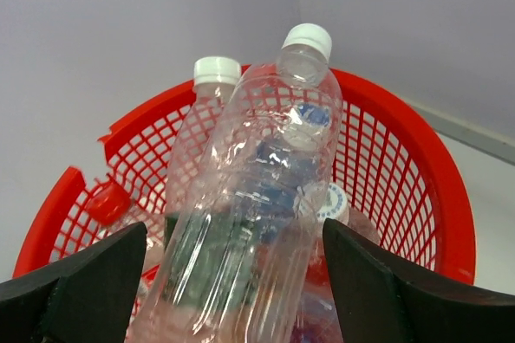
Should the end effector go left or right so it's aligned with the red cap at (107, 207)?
Left.
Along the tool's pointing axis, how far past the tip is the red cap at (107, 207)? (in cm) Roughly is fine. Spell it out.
Six centimetres.
